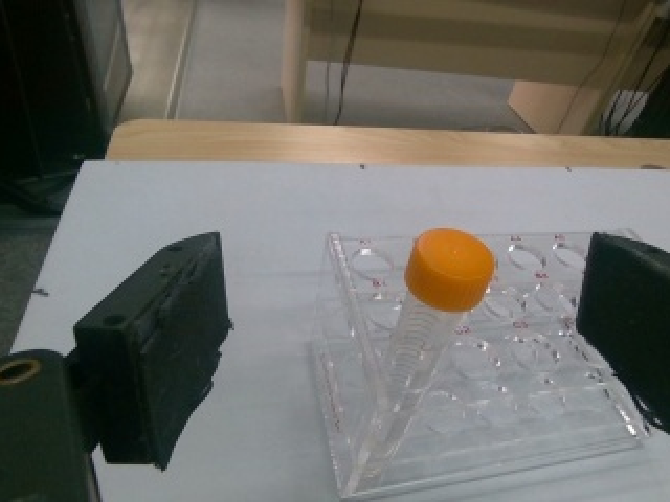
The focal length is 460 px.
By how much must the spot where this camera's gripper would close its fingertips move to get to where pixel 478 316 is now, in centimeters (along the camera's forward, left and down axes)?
(5.6, -3.9, 2.3)

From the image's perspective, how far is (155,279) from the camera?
0.253ft

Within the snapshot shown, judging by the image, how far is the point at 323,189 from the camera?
335 millimetres

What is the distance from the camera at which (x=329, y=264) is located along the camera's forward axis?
187 mm

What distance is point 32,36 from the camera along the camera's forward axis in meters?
1.055

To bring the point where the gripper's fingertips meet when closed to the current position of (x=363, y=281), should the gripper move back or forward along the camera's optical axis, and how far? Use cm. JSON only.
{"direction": "forward", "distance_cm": 6.2}

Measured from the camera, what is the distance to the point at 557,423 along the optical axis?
18.9cm

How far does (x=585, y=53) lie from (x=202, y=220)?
168.7 centimetres

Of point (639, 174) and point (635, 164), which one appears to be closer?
point (639, 174)

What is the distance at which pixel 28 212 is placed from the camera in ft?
4.015

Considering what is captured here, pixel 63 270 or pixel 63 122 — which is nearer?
pixel 63 270

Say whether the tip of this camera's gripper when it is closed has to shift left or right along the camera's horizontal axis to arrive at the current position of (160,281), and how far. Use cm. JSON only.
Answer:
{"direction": "left", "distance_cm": 4.3}

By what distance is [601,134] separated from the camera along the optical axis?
1.732 m

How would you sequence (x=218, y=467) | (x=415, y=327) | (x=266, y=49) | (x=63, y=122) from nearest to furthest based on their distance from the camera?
(x=415, y=327)
(x=218, y=467)
(x=63, y=122)
(x=266, y=49)

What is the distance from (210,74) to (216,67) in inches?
3.22

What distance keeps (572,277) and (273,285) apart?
15.4 cm

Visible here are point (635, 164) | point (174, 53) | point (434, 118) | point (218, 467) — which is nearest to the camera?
point (218, 467)

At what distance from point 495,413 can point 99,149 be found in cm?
144.9

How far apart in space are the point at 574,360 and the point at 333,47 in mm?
1431

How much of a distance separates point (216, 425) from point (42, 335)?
3.76 inches

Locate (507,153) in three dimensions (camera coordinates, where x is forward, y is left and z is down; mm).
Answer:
(461, -178, -101)

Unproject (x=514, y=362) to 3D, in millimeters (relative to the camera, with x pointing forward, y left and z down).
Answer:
(154, -62, 39)

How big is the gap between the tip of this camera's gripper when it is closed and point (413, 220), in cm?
21.6

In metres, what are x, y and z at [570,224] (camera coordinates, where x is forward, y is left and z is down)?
(0.345, -0.184, -0.020)

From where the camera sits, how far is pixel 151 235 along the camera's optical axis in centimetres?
27.7

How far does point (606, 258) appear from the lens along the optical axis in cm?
9.1
